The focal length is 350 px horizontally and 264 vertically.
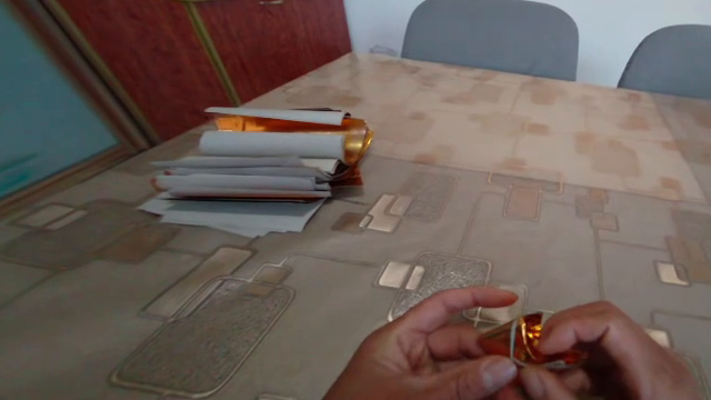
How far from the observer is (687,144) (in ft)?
1.268

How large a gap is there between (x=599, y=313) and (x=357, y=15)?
1.927 meters

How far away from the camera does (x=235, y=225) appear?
0.406 meters

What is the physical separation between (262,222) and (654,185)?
42.6 cm

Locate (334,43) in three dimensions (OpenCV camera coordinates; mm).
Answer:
(-135, -984, 1716)

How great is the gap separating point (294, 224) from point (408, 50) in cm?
61.4

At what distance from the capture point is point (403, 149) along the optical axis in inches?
18.18

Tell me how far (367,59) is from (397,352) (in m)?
0.694

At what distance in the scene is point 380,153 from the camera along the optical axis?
46.1 cm

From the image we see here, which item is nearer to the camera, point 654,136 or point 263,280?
point 263,280

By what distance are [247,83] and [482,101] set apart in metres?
1.068

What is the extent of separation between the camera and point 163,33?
1.247 metres

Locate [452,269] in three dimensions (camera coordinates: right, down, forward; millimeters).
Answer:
(80, 80, 321)

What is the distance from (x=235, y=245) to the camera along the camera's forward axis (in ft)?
1.273

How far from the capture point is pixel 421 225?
0.364m

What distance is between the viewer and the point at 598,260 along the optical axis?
0.963ft

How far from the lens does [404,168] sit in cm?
43.3

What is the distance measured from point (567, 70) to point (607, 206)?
0.535 meters

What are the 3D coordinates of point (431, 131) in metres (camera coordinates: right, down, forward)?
(0.094, -0.123, 0.490)
